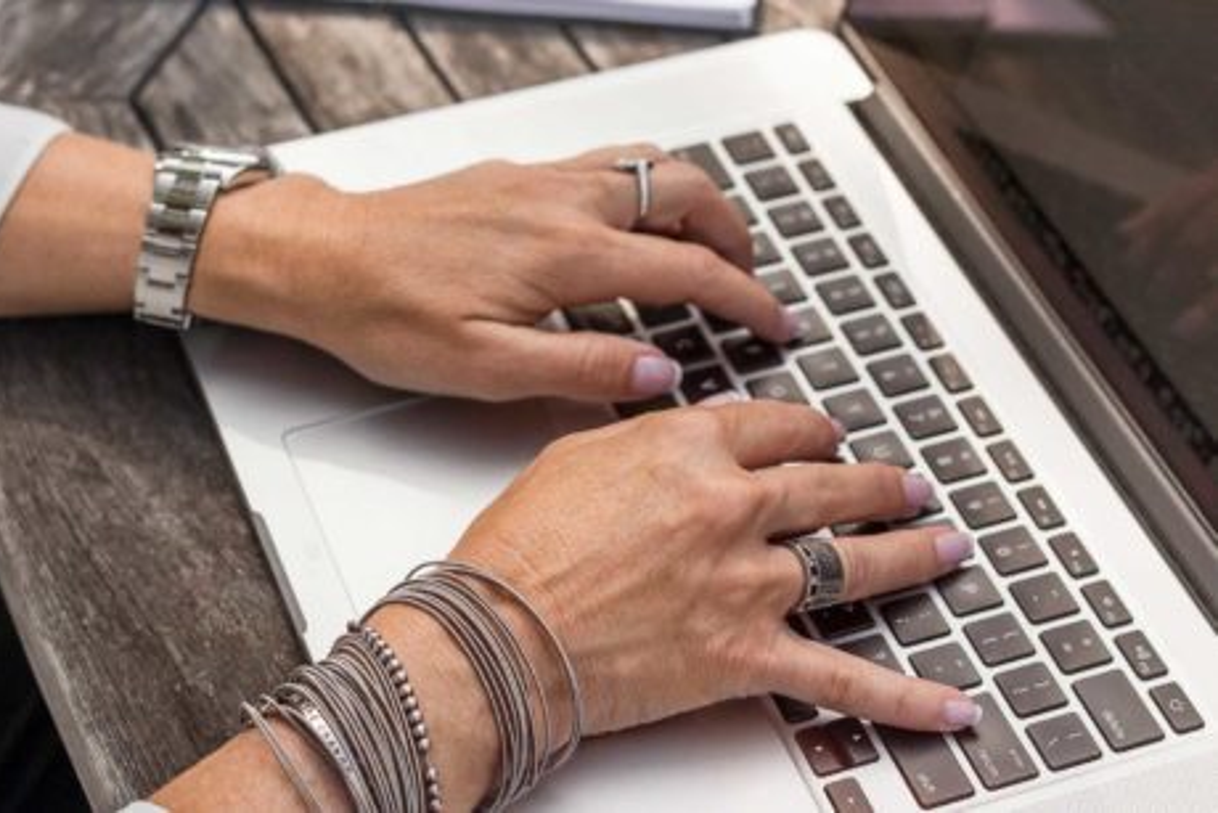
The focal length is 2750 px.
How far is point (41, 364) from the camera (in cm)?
78.5
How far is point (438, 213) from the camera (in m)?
0.778
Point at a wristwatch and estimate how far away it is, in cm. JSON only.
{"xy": [186, 223], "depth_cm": 78.8}
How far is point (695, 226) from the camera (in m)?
0.789
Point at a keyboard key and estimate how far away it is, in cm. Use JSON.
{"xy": [996, 748], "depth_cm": 69.7}
